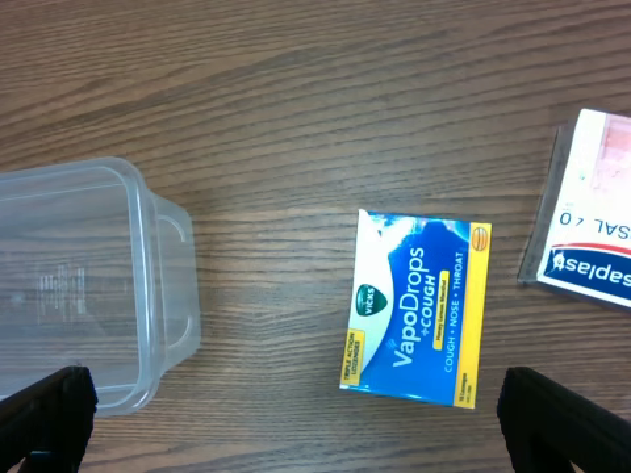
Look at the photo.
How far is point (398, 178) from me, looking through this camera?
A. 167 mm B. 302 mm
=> B. 302 mm
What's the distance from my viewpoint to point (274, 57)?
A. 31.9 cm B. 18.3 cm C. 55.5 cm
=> A. 31.9 cm
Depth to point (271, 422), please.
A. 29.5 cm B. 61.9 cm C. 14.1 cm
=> A. 29.5 cm
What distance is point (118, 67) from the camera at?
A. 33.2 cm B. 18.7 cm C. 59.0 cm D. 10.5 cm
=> A. 33.2 cm
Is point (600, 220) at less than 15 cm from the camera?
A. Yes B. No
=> B. No
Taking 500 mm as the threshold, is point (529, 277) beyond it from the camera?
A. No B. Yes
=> A. No
